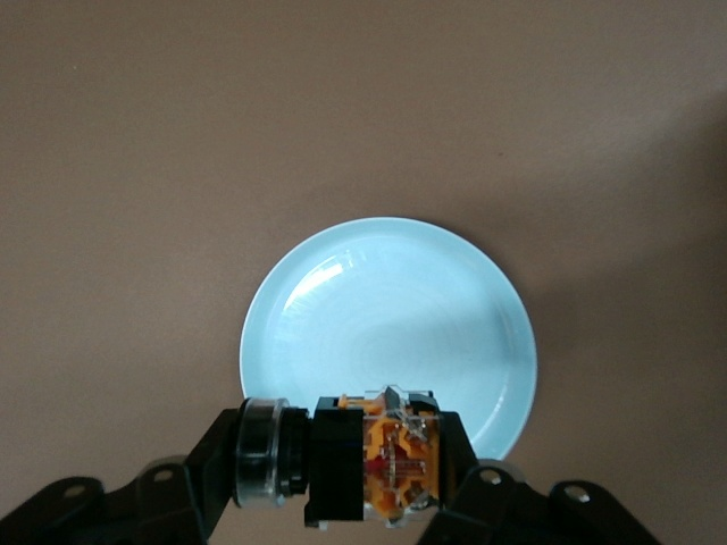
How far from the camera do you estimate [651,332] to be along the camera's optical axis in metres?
0.279

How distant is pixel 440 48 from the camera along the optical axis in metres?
0.280

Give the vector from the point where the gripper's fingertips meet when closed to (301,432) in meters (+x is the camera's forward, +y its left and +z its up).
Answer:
(-0.029, 0.010, 0.015)

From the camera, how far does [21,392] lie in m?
0.320

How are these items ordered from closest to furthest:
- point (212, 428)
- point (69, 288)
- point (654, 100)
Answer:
point (212, 428), point (654, 100), point (69, 288)

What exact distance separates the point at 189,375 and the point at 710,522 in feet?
1.177

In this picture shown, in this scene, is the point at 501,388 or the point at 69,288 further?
the point at 69,288

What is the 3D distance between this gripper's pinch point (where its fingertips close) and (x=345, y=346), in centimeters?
12.5

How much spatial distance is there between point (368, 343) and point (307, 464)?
0.153 m

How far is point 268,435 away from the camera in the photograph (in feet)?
0.434

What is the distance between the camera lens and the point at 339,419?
5.29 inches

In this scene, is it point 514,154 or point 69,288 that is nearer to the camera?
point 514,154

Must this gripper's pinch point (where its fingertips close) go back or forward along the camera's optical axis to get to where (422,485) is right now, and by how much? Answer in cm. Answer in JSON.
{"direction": "back", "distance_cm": 3.4}

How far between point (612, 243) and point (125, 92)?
33.9cm

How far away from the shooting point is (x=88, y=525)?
10.0 centimetres

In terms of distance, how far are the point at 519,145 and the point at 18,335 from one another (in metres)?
0.375

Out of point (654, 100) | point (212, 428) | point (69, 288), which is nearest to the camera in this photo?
point (212, 428)

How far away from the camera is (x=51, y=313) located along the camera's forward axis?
314 mm

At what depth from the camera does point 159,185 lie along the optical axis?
301mm

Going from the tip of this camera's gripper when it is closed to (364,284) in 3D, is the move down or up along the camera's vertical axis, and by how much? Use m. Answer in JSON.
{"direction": "up", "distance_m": 0.058}

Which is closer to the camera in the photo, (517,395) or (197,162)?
(517,395)

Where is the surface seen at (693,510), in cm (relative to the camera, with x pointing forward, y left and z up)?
(28.3, -21.1, -15.1)

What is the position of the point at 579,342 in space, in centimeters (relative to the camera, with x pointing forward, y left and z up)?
(28.3, -13.8, -4.2)

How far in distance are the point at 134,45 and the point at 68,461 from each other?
300mm

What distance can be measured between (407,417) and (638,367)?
22.0cm

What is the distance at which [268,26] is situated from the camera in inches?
11.36

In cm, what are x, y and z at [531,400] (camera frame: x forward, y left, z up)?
(26.8, -10.0, -7.5)
